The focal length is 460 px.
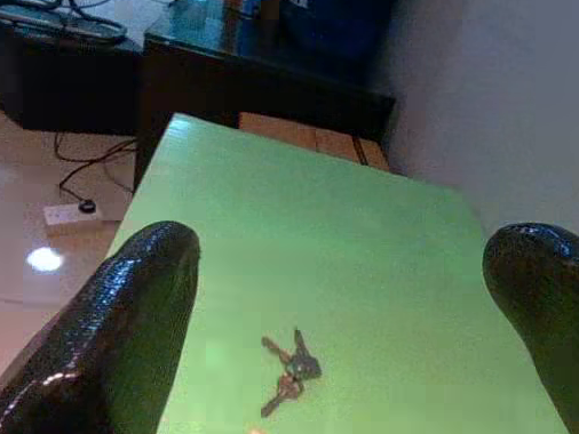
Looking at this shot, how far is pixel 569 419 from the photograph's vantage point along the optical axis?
7.8 centimetres

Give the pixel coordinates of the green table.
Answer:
(407, 290)

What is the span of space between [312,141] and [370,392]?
2.069 feet

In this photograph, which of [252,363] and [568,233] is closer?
[568,233]

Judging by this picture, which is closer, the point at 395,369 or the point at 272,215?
the point at 395,369

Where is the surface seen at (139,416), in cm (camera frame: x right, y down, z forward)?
(-2.3, 3.0, 7.2)

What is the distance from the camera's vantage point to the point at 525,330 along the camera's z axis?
8.9cm

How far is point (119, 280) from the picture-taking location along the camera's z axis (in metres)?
0.074

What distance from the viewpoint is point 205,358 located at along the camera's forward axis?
1.130ft

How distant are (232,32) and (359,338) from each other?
0.836 metres

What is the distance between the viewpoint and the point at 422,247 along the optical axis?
552mm

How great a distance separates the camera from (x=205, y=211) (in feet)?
1.593

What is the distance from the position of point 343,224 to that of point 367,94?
0.506 meters

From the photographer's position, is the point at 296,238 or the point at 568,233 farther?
the point at 296,238

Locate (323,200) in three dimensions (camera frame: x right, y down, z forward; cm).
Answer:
(4.2, -2.1, 57.5)

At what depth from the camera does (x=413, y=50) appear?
3.110 feet

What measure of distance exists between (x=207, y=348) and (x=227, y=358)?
16 millimetres

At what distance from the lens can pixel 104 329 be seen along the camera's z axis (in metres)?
0.065
